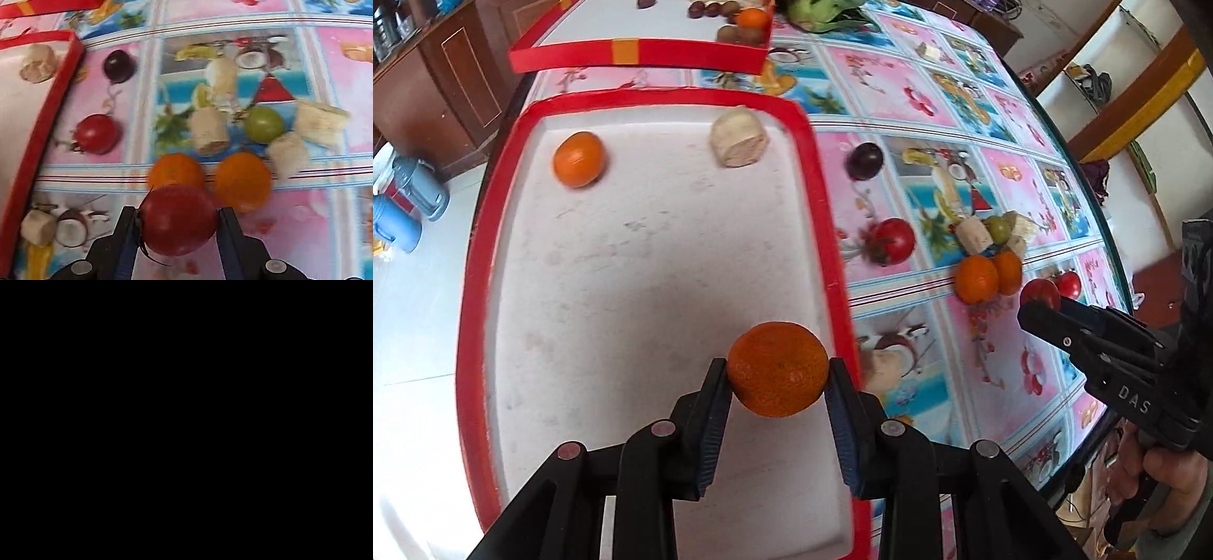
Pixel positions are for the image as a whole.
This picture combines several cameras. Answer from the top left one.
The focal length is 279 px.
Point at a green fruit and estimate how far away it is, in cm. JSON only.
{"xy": [265, 124], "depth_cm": 17.2}
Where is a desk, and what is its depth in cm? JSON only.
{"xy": [372, 67], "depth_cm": 19.1}
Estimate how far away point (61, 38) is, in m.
0.262
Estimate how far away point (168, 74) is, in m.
0.234
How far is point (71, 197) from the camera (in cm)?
20.4
